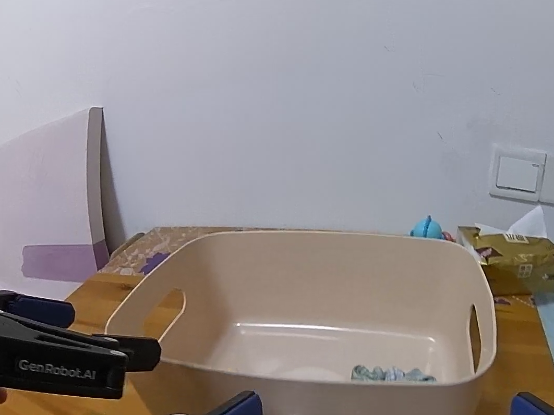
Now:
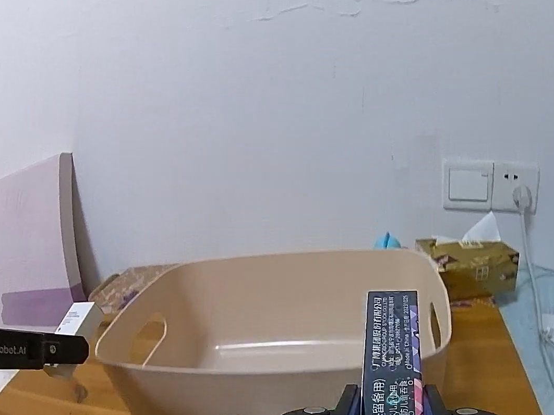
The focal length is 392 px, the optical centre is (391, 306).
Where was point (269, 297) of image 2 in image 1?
[299, 278]
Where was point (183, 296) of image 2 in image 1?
[206, 270]
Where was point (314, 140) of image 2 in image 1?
[359, 111]
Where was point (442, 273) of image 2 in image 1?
[485, 268]
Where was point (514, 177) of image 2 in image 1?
out of view
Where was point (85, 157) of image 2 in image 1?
[116, 112]
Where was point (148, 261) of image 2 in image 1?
[176, 222]
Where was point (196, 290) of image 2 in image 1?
[221, 264]
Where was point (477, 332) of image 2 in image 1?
[514, 335]
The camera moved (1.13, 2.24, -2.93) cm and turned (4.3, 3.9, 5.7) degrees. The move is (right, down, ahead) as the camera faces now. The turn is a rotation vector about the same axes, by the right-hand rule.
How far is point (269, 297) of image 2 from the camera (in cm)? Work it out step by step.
Same point in image 1: (299, 278)
Lens distortion: small
With the camera's turn undone = (299, 278) rotated by (-4.3, -3.9, -5.7) degrees = (270, 318)
Disparity in y = 318 - 297 = 21 px
Pixels from centre = 318 - 306 = 12 px
Depth = (focal length * move down - pixels from centre * move ahead) / disparity = (392 * 2.24 - 12 * (-2.93)) / 21 = (878.08 - (-35.16)) / 21 = 913.24 / 21 = 43.5 cm
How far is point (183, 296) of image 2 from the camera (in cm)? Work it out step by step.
Same point in image 1: (206, 270)
Lens distortion: too large to triangulate
Depth by eye ~ 40.9 cm
